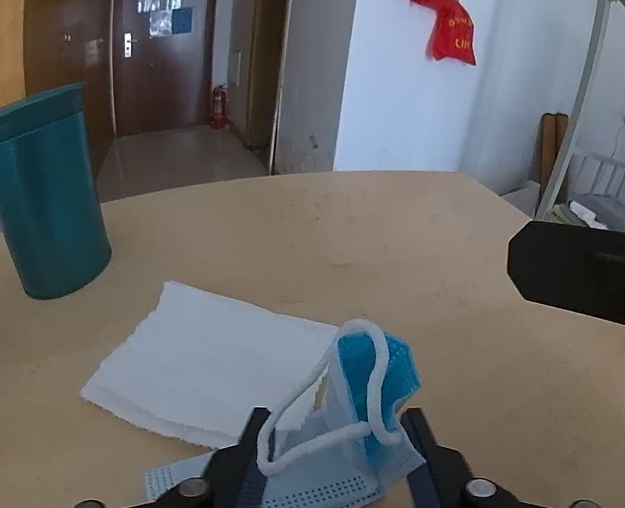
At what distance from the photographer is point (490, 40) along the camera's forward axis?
57.59 inches

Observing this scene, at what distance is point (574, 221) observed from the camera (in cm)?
120.9

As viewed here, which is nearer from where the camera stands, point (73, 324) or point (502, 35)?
point (73, 324)

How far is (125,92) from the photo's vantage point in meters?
3.135

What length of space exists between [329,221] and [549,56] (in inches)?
86.06

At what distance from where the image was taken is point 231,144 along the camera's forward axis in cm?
311.2

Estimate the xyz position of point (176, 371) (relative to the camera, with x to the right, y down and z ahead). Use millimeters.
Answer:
(-74, 61, 182)

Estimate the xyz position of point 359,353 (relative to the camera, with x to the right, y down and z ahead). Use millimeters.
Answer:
(13, 26, 95)

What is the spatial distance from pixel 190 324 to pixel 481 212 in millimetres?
353

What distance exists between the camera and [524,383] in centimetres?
19.4

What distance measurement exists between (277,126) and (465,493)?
233.6 centimetres

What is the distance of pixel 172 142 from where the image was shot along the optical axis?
10.404 feet

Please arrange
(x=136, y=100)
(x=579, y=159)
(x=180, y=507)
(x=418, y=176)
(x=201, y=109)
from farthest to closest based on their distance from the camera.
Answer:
(x=201, y=109), (x=136, y=100), (x=579, y=159), (x=418, y=176), (x=180, y=507)

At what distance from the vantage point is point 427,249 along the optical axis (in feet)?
1.050

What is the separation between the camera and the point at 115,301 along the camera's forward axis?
0.763 feet

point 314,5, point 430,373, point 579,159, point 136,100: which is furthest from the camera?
point 136,100

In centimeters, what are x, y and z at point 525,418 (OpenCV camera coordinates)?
(12.4, 9.1, 17.2)

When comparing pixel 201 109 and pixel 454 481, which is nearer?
pixel 454 481

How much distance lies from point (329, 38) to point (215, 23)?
2.406 m

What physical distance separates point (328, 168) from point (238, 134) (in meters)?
1.877

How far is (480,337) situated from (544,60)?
220.8cm

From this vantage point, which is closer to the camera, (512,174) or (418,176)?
(418,176)

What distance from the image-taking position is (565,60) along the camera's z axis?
1651 millimetres
